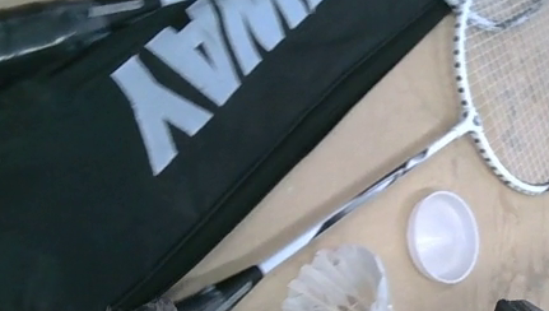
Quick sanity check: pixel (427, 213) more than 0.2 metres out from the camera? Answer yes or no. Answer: yes
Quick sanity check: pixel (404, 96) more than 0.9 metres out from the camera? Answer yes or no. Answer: no
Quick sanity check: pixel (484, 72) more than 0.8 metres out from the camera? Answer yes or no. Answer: no
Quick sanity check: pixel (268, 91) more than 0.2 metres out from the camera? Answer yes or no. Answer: yes
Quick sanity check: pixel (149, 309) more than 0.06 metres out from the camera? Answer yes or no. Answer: yes
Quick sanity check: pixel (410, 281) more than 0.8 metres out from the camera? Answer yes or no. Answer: no
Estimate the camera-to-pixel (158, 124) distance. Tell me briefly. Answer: 0.291 metres, roughly.
